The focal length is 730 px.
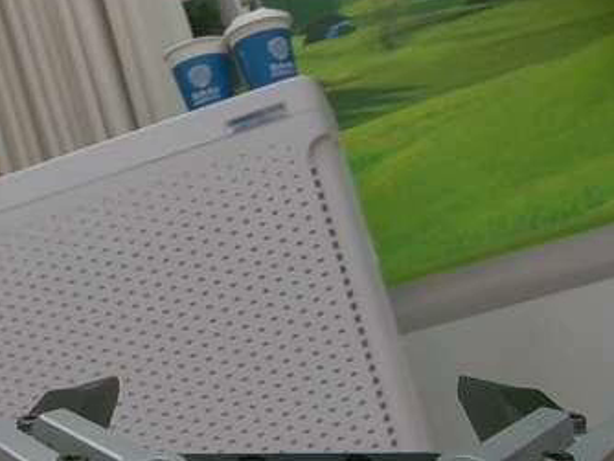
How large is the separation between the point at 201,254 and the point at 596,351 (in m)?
0.75

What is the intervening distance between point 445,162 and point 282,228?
21.16 inches

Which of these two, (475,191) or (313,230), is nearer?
(313,230)

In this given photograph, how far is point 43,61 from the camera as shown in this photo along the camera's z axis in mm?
1213

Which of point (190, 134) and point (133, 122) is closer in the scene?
point (190, 134)

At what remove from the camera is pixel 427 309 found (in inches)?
49.98

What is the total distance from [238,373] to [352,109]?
0.62 m

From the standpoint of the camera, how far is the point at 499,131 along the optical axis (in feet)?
4.10

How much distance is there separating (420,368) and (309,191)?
1.871 ft

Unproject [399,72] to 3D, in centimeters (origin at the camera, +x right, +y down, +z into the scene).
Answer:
(15.9, -27.4, 127.1)

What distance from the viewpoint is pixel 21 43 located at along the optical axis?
121.6cm

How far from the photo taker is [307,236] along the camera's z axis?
2.642 feet

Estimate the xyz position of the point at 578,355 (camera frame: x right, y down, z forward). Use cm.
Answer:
(44.8, 20.8, 123.8)

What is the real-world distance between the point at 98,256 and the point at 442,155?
0.66 meters

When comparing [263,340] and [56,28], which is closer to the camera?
[263,340]

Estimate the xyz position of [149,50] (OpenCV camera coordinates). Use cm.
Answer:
(-26.3, -30.1, 119.2)

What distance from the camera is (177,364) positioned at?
2.708 ft

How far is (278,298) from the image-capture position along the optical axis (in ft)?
2.66

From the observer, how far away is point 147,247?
2.719ft

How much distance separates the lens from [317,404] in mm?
805

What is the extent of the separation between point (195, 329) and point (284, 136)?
0.789ft
